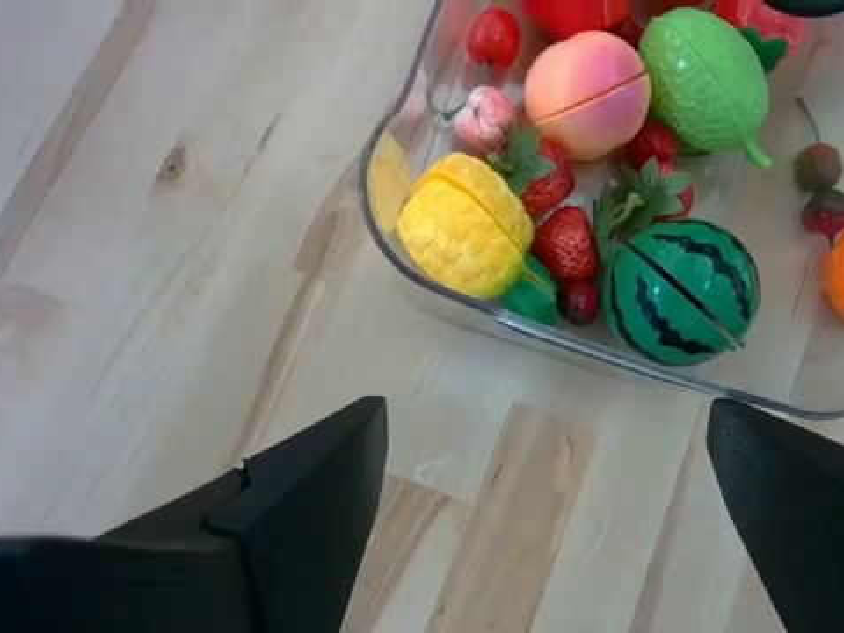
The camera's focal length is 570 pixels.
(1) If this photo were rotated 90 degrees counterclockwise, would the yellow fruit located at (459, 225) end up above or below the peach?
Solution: below
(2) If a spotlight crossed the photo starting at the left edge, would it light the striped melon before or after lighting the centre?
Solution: after
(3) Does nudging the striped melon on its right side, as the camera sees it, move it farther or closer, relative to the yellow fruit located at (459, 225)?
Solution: closer
